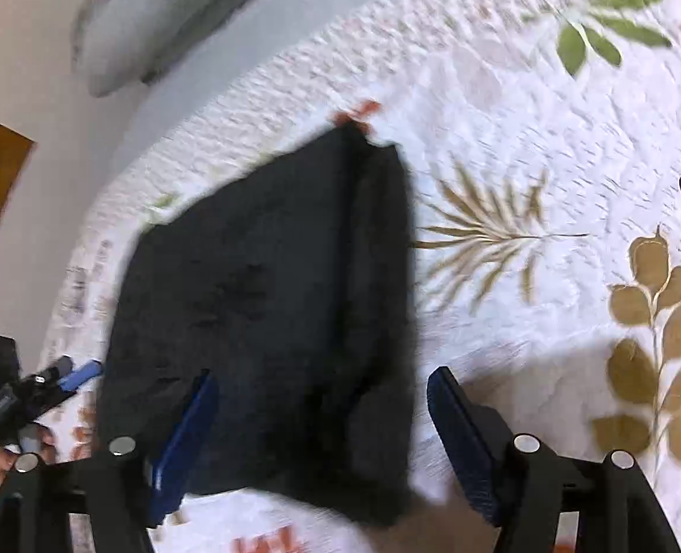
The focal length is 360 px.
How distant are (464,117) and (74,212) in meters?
1.64

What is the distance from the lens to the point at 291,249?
0.17 m

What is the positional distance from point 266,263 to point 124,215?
23.36 inches

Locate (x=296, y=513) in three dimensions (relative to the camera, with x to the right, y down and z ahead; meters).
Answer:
(-0.024, 0.139, 0.176)

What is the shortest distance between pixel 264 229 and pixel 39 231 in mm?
1537

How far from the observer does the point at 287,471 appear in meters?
0.15

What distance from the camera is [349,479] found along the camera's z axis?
0.14m

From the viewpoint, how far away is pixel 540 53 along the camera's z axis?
0.18 metres

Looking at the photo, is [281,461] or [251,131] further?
[251,131]

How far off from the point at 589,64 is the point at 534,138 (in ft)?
0.24

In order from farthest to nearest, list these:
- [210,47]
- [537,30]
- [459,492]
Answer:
[210,47], [537,30], [459,492]

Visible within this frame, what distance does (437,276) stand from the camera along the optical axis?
0.608ft

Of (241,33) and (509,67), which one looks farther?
(241,33)

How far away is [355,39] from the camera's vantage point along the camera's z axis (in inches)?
13.02

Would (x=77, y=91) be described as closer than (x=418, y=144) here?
No

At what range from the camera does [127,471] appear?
0.204 ft

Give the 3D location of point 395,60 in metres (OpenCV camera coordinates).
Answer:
(0.052, -0.192, 0.276)

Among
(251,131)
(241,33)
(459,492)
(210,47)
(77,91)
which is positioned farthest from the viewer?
(77,91)

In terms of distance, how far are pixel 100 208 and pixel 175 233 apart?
2.521 ft

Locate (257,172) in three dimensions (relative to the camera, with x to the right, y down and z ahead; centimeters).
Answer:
(-5.1, -6.5, 21.1)

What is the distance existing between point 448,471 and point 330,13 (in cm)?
51.6

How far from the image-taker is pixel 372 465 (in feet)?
0.45

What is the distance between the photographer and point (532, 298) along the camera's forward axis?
0.478 feet
